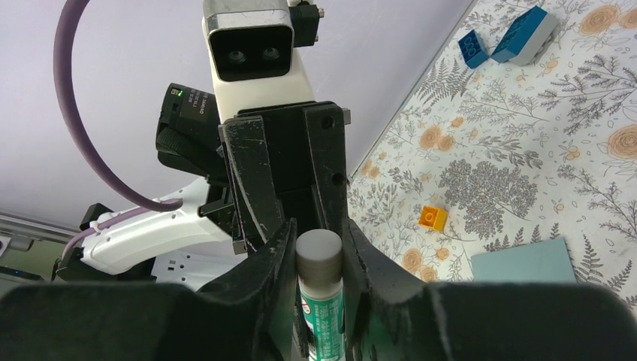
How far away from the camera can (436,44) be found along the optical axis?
688 millimetres

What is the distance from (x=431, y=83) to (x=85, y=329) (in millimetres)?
676

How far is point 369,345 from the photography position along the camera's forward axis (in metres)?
0.069

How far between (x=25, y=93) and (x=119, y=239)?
0.413 metres

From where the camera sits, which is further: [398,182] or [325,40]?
[325,40]

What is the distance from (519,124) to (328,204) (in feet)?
1.288

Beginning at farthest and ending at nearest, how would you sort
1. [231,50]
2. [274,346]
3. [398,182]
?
1. [398,182]
2. [231,50]
3. [274,346]

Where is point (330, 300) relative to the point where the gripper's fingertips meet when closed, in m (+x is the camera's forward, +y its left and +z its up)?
(-0.010, -0.005, -0.032)

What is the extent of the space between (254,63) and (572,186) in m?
0.380

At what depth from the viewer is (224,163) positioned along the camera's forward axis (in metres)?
0.273

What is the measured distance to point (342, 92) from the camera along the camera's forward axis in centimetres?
72.0

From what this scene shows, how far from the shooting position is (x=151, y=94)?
60.9cm

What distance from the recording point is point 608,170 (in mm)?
344

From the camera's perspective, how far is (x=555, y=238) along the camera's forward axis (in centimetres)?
36.2

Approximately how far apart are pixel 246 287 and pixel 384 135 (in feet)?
2.169

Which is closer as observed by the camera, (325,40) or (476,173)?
(476,173)

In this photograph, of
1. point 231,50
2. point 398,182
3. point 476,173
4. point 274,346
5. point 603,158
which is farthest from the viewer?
point 398,182

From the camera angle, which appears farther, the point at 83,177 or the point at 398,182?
the point at 83,177

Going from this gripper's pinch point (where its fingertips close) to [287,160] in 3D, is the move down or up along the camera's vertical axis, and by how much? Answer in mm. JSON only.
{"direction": "up", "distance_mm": 32}

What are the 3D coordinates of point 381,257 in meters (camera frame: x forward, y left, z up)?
(0.095, -0.018, -0.022)

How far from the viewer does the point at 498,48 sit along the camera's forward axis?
49.6 cm

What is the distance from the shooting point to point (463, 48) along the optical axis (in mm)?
556

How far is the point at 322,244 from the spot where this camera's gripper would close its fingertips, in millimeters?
19

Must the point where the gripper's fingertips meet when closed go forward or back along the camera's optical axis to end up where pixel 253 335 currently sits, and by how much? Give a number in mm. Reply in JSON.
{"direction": "back", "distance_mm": 93}

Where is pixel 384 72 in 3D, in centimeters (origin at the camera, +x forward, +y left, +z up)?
(72.4, -14.0, 24.9)

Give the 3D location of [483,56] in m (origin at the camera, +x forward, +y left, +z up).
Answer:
(0.529, -0.266, 0.210)
